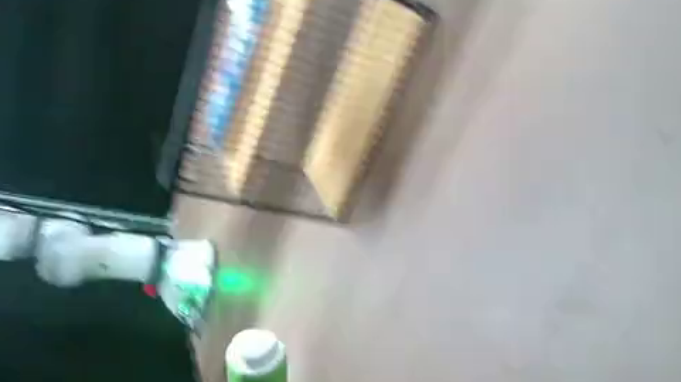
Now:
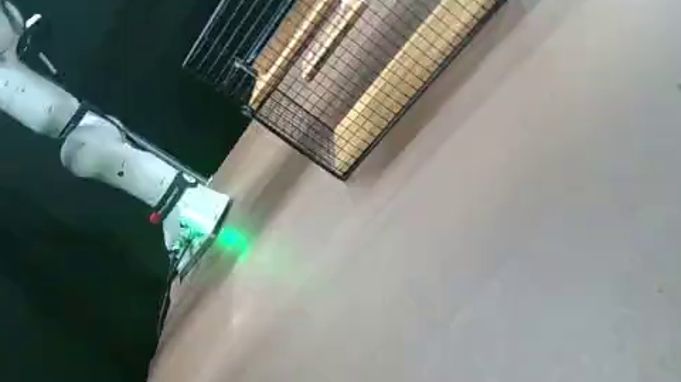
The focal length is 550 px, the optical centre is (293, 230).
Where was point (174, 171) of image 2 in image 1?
[150, 240]
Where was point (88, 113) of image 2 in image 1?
[46, 222]
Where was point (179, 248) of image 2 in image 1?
[184, 309]
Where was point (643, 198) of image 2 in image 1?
[666, 240]
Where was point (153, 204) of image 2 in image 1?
[143, 279]
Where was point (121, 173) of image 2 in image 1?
[104, 266]
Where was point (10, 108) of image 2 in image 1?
out of view
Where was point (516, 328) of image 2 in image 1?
[597, 370]
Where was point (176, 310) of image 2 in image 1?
[210, 369]
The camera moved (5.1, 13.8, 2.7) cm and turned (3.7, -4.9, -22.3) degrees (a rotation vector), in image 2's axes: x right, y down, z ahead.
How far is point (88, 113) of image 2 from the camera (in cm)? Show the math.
In image 1: (46, 222)
Lens distortion: small
Without the rotation = (46, 222) rotated by (-3.7, 4.9, 22.3) degrees = (114, 175)
Parallax in y = 175 − 113 = 62 px
Pixels from centre = 175 − 230 = -55 px
Depth = (focal length × move down − pixels from centre × move ahead) ÷ parallax = (550 × 13.8 − (-55) × 2.7) ÷ 62 = (7590 − (-148.5)) ÷ 62 = 7738.5 ÷ 62 = 124.8 cm
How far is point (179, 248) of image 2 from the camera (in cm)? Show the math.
In image 1: (184, 309)
Lens distortion: small
Without the rotation = (184, 309) rotated by (-3.7, 4.9, 22.3) degrees = (202, 305)
Parallax in y = 305 − 248 = 57 px
Pixels from centre = 305 − 230 = 75 px
Depth = (focal length × move down − pixels from centre × move ahead) ÷ parallax = (550 × 13.8 − 75 × 2.7) ÷ 57 = (7590 − 202.5) ÷ 57 = 7387.5 ÷ 57 = 129.6 cm
